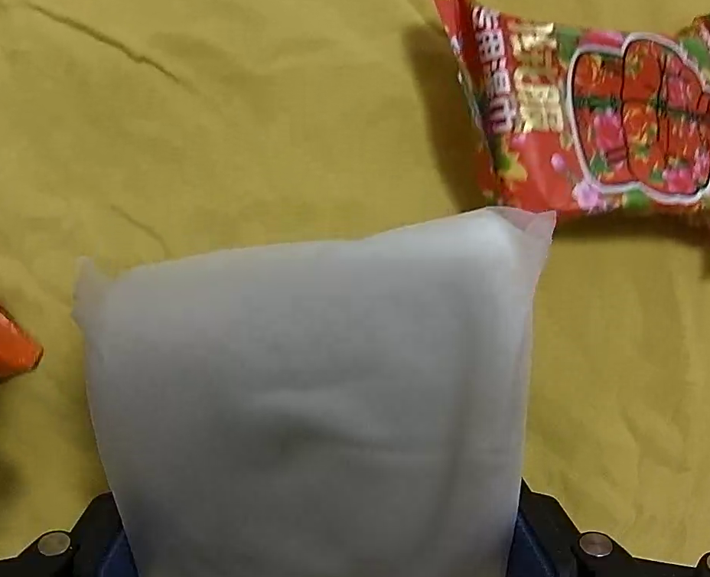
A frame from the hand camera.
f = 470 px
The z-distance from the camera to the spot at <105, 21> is 0.597 m.
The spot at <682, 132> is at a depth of 0.496 m.
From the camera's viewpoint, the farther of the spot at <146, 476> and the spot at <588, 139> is the spot at <588, 139>.
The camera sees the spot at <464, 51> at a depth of 0.540 m.
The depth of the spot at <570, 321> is 0.610 m.
